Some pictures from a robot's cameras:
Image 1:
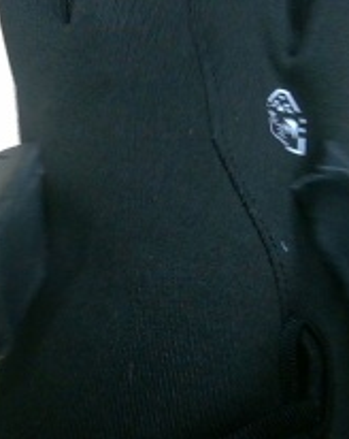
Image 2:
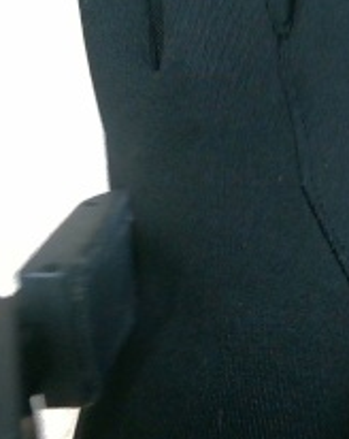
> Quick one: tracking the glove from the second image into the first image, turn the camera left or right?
left
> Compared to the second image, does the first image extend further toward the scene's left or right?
right
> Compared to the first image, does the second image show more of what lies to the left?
yes
